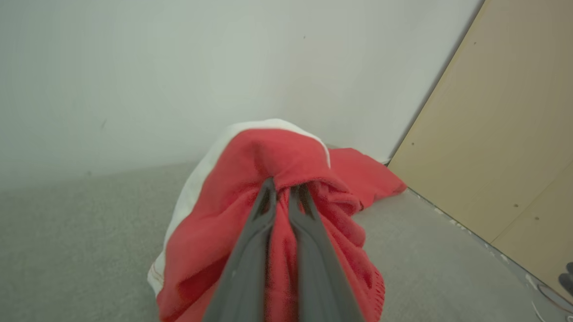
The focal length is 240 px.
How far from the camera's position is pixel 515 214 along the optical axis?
949 millimetres

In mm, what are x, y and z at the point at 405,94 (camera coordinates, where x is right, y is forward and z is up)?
(514, 1060, 284)

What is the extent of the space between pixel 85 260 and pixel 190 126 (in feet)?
1.147

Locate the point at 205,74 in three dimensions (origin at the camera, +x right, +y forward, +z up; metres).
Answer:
(-0.154, 0.460, 0.164)

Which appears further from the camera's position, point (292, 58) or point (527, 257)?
point (527, 257)

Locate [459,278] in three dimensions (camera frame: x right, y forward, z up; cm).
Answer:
(25.7, 34.0, -17.3)

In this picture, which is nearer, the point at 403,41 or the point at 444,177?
the point at 403,41

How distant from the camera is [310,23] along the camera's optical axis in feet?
1.838

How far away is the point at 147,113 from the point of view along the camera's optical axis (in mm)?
425

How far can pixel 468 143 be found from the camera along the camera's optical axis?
104.4cm

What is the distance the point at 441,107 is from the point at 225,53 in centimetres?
102.8

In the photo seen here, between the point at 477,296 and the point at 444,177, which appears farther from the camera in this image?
the point at 444,177

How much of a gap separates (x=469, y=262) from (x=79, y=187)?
0.567 meters

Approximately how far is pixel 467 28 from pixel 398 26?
0.570 metres

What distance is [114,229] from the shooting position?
0.213 meters

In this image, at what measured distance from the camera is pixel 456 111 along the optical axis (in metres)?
1.060

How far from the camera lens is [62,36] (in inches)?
11.94

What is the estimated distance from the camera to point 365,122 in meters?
0.958

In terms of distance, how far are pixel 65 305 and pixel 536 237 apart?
53.90 inches

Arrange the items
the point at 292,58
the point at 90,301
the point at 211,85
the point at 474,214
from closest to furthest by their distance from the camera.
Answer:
the point at 90,301
the point at 211,85
the point at 292,58
the point at 474,214

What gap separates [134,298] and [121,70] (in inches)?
13.60

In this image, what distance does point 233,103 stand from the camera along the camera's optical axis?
53.3 cm

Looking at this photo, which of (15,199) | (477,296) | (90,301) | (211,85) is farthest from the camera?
(211,85)
